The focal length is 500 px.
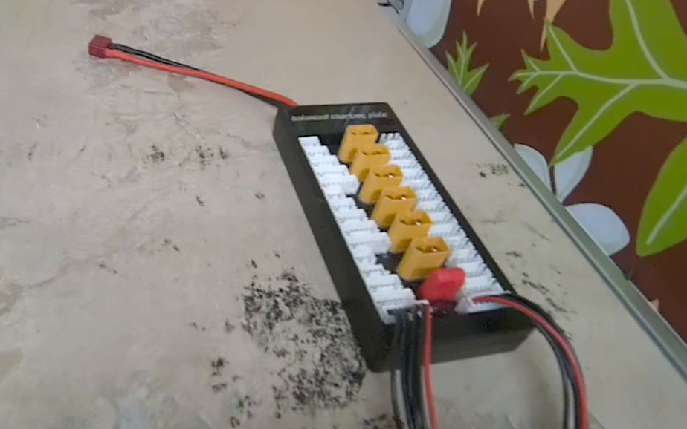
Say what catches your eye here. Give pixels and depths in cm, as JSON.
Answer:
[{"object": "red-and-black lead", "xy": [187, 70], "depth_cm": 29.7}, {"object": "black charging board", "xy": [398, 230], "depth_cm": 22.8}]

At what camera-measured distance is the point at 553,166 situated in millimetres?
405

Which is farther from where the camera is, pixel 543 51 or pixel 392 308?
pixel 543 51

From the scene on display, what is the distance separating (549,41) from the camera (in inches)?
15.74

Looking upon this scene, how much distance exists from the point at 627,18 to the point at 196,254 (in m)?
0.296

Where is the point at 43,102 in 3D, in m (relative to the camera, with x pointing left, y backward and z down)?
(0.165, -0.245, -0.058)

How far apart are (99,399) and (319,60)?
0.256m

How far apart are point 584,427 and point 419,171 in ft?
0.388

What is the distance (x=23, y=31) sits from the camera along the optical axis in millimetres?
281

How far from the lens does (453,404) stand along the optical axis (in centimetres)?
20.5

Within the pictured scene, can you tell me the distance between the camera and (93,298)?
181 mm

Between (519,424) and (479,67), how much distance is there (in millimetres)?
320

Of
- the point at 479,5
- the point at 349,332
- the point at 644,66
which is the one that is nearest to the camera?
the point at 349,332

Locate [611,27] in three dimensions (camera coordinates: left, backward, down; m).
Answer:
(-0.159, -0.359, -0.110)

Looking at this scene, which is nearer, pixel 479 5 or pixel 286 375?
pixel 286 375

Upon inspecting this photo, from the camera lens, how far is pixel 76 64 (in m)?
0.274

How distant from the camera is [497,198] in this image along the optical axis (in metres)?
0.298

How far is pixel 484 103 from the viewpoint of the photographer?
46.2 centimetres
